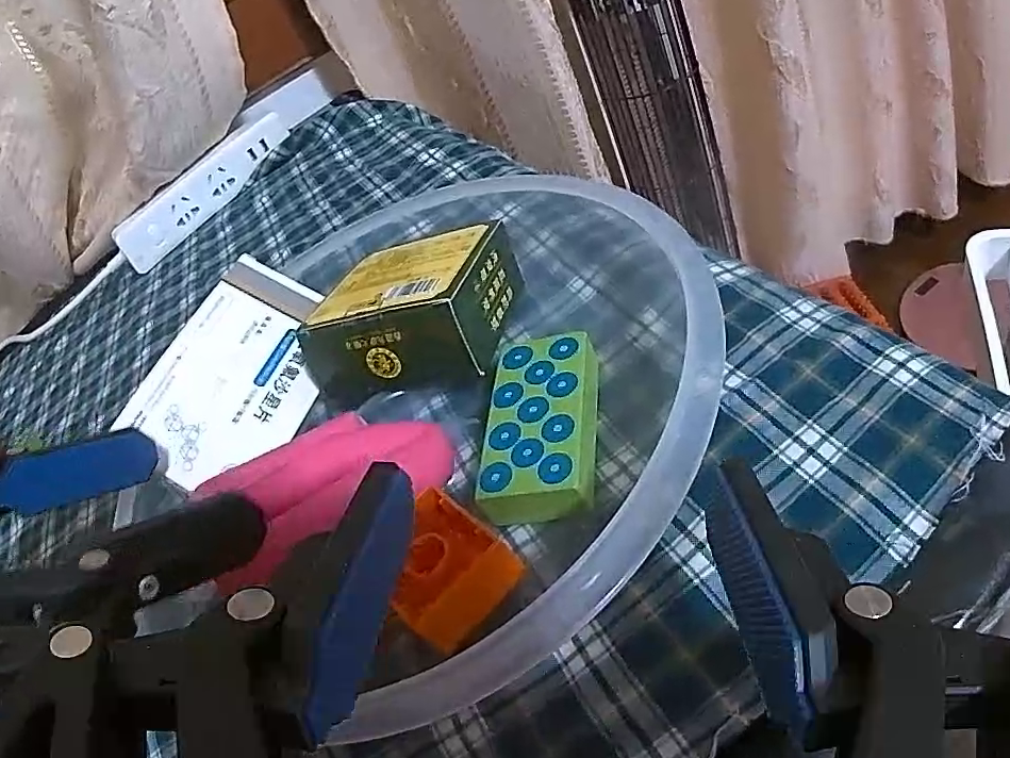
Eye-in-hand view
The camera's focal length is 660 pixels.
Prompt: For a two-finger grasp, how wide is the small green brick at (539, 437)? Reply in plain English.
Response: Looks like 33 mm.

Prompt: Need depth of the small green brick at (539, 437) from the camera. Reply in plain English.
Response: I'd say 183 mm.

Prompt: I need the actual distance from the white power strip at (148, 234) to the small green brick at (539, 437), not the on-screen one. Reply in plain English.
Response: 460 mm

